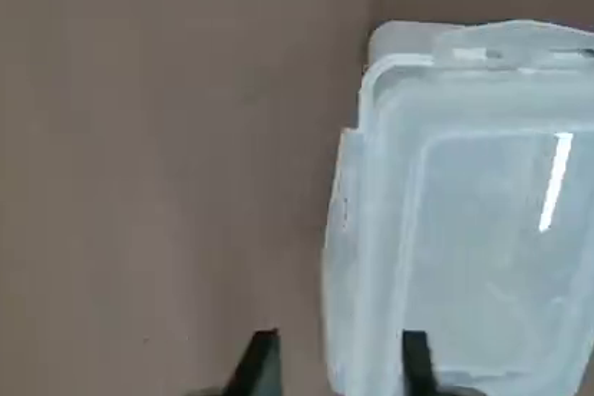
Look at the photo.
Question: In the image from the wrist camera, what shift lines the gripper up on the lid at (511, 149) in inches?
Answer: 4.0 in to the right, then 1.3 in up

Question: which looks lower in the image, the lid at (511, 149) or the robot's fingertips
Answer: the robot's fingertips

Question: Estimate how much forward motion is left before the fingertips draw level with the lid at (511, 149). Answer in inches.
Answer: 9.2 in

